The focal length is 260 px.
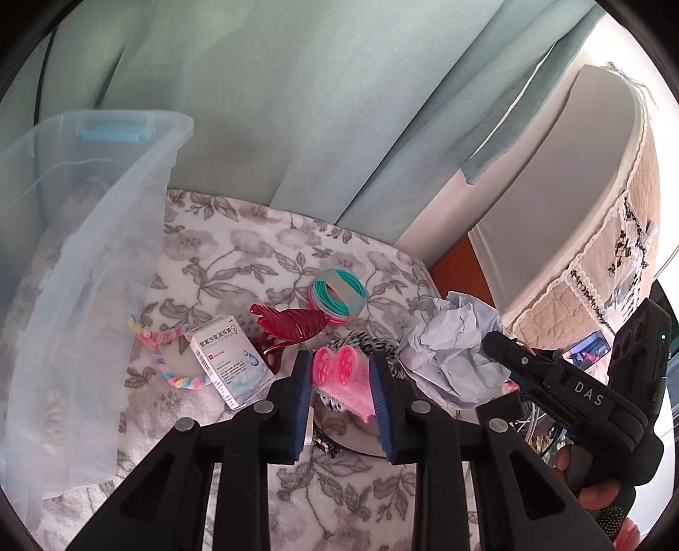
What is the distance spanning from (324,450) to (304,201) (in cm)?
31.5

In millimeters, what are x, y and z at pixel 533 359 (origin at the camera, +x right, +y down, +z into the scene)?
(127, 45, 130)

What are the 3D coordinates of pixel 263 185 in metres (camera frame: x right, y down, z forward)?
(-0.104, -0.147, 0.330)

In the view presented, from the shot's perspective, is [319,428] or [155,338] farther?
[319,428]

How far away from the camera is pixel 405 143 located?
0.286m

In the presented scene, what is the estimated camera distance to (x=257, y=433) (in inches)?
2.50

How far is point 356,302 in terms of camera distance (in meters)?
0.308

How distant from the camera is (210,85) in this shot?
0.183 meters

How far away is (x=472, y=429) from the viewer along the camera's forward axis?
0.066m

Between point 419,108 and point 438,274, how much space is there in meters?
0.308

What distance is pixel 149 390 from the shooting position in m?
0.170

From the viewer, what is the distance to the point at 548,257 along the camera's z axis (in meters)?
0.262

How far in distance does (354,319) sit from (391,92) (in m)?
0.269

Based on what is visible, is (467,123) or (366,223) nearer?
(467,123)

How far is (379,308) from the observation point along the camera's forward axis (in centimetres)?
35.5

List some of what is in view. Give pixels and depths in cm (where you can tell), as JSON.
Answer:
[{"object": "pastel braided cord", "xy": [169, 360]}, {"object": "grey floral blanket", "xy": [263, 254], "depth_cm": 32.3}, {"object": "black-and-white patterned scrunchie", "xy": [364, 343]}, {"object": "small white medicine box", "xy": [229, 364], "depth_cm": 19.4}, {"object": "pink hair roller", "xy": [339, 373]}, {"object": "clear plastic container", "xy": [98, 263]}]

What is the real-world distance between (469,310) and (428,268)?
0.348 m

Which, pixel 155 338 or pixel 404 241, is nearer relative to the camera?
pixel 155 338
